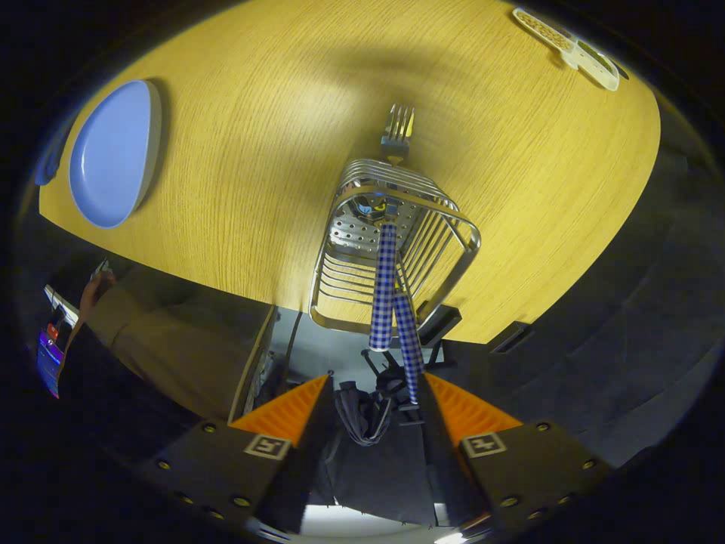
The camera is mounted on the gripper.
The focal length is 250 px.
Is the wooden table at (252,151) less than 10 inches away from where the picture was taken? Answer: yes
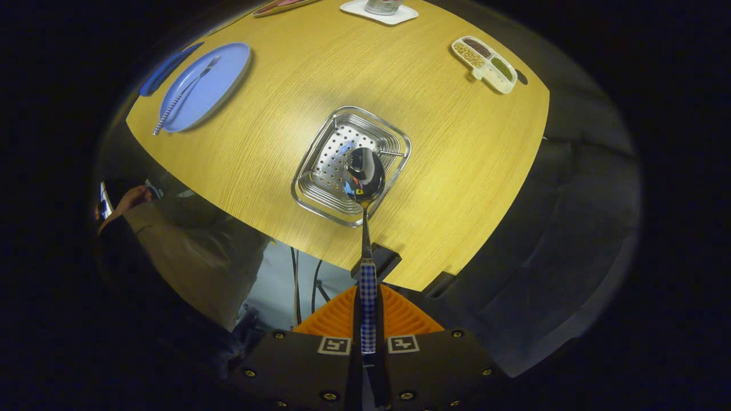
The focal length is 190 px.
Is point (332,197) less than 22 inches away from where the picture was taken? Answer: yes
